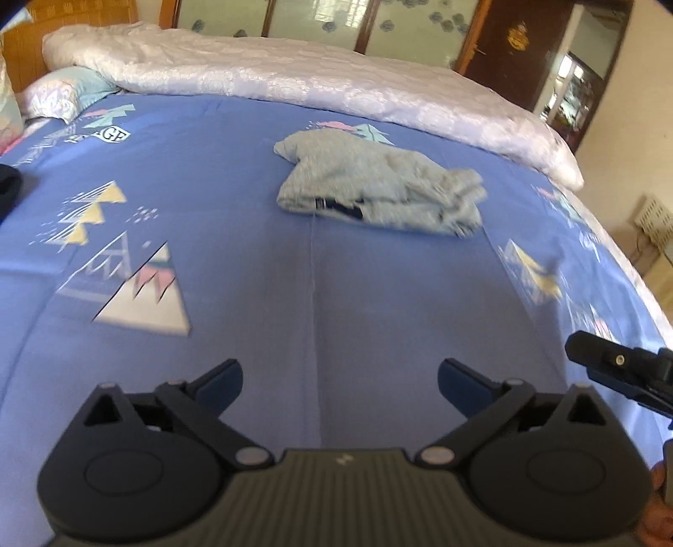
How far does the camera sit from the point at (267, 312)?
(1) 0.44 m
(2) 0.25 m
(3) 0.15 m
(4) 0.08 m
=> 2
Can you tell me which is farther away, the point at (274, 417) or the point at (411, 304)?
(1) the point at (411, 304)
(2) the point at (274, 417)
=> 1
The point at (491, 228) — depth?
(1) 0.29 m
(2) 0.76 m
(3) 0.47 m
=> 3
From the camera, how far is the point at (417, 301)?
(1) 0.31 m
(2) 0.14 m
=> 1
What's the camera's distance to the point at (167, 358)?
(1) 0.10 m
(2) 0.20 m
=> 2
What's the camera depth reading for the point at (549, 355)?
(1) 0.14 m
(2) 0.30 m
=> 2
